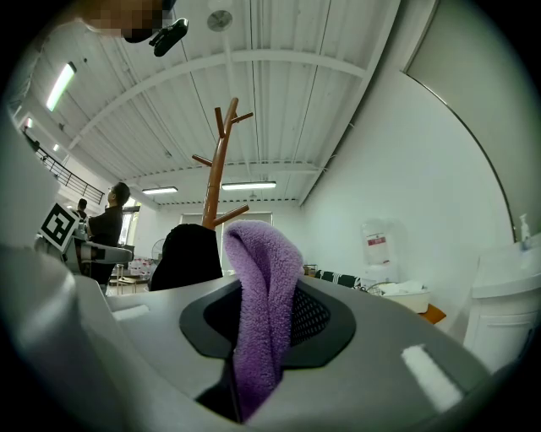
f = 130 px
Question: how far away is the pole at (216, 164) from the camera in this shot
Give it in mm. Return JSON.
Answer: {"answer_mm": 323}

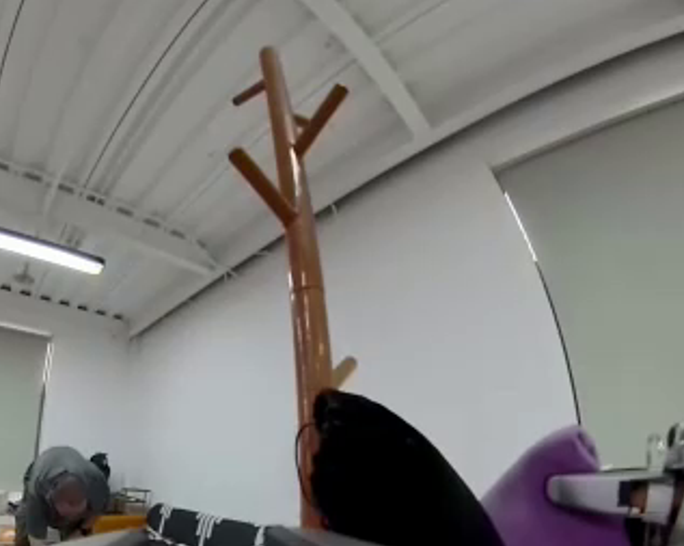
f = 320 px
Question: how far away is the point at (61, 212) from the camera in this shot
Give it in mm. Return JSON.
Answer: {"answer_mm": 1698}

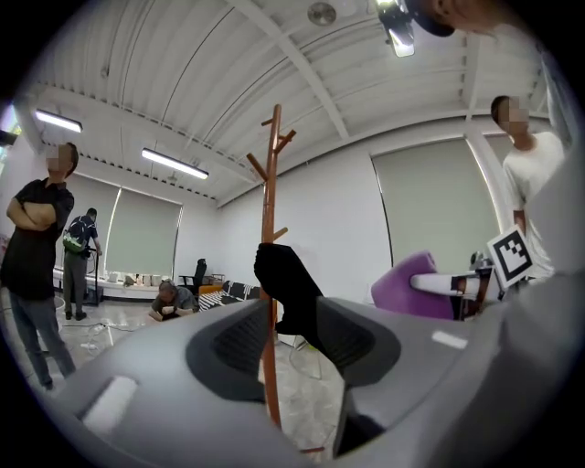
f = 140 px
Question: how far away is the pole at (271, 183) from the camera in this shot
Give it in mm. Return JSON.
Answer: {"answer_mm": 378}

